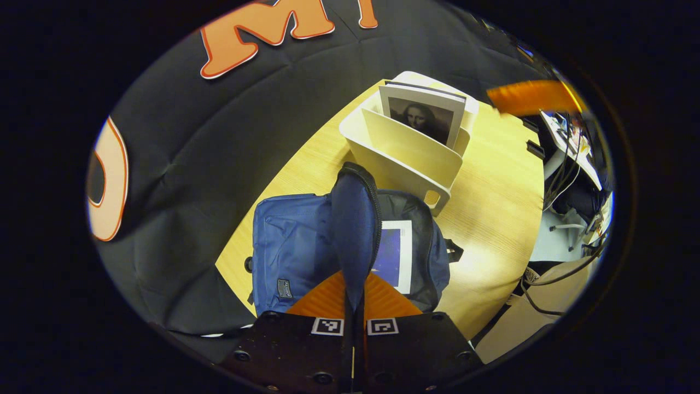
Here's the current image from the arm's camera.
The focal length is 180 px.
How distant is the wooden table near (492, 180) from the cream bookshelf near (404, 153)? (in inches) Use a full sentence.
=> distance from the cream bookshelf near (404, 153) to the wooden table near (492, 180) is roughly 11.3 inches
The blue schoolbag near (290, 246) and the point at (470, 154): distance? (in inches) Use a full sentence.
=> Measured point to point, the blue schoolbag near (290, 246) and the point at (470, 154) are 22.3 inches apart.
The portrait-cover book near (424, 113) vs the point at (322, 209): is the first one farther from the camera?
=> no
How far does the cream bookshelf near (404, 153) lie from the point of view of this shot? (in inches) Use a full sentence.
=> Measured from the camera, the cream bookshelf near (404, 153) is 15.5 inches away.
what depth is the point at (284, 216) at
(in inches) Use a full sentence.
=> Measured from the camera, the point at (284, 216) is 14.3 inches away.
I need to know: is the point at (369, 266) over 10 inches from the camera?
=> no
What depth would a depth sensor at the camera report for the wooden table near (492, 180)? (in inches) Use a full sentence.
=> The wooden table near (492, 180) is at a depth of 14.9 inches.
